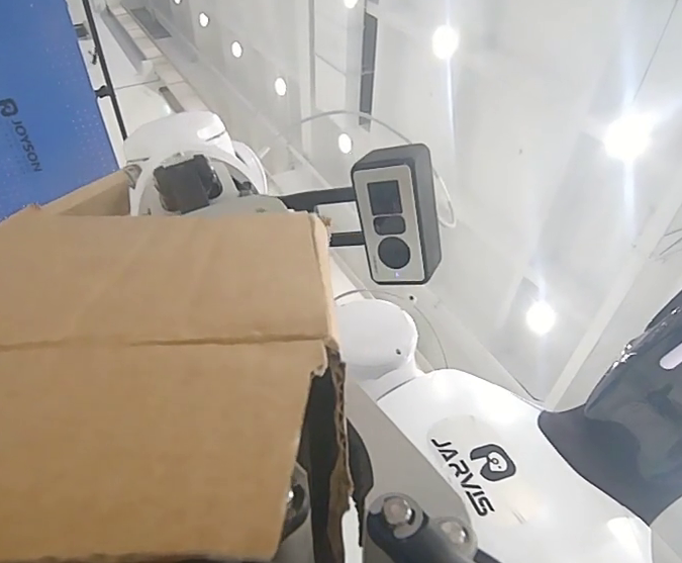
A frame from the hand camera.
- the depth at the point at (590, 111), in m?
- roughly 3.99 m
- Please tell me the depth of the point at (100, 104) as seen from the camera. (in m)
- roughly 2.80 m
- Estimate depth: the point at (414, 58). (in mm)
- roughly 5133 mm
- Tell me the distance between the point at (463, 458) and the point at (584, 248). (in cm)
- roughly 440 cm
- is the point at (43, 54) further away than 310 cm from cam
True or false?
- false
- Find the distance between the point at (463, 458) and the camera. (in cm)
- roughly 35 cm
